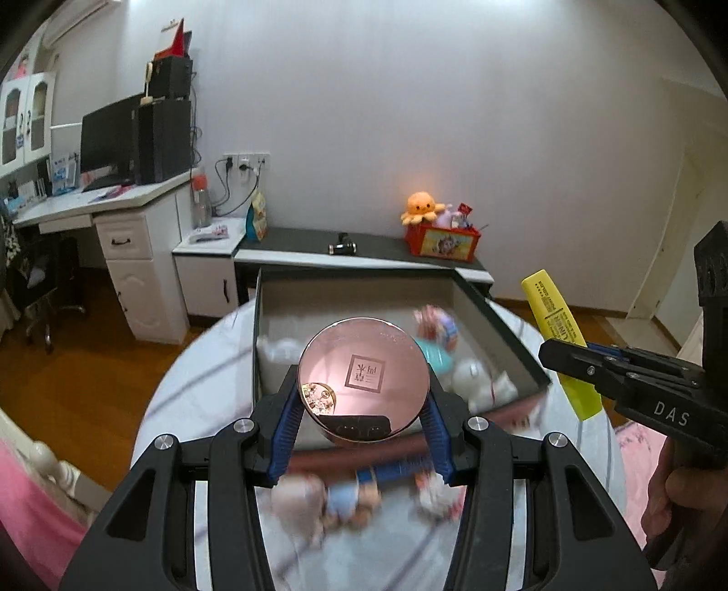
the glossy rose-gold metallic jar grip opening ... 44 mm.
depth to the glossy rose-gold metallic jar ... 91 mm.
